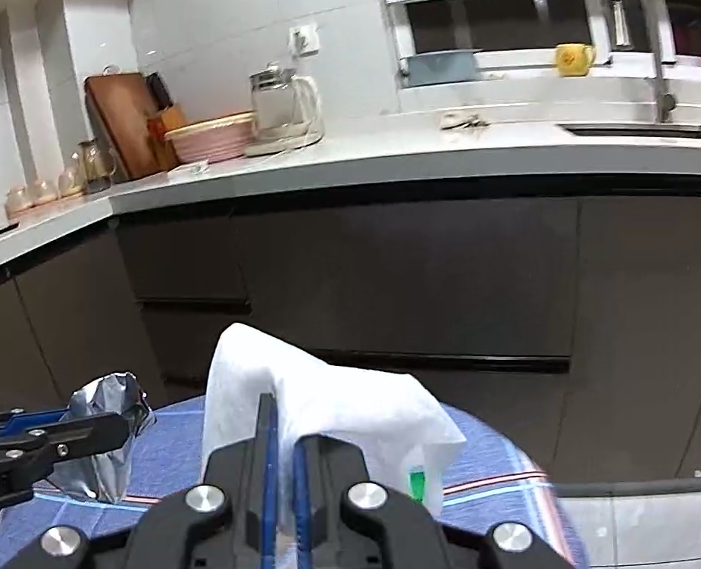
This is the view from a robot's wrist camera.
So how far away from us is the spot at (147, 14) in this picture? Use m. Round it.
The spot at (147, 14) sits about 1.38 m away.
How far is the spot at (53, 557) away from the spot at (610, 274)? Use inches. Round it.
That's roughly 34 in.
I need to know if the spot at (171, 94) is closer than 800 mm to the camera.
nope
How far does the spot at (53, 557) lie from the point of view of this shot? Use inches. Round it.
Depth: 2 in.
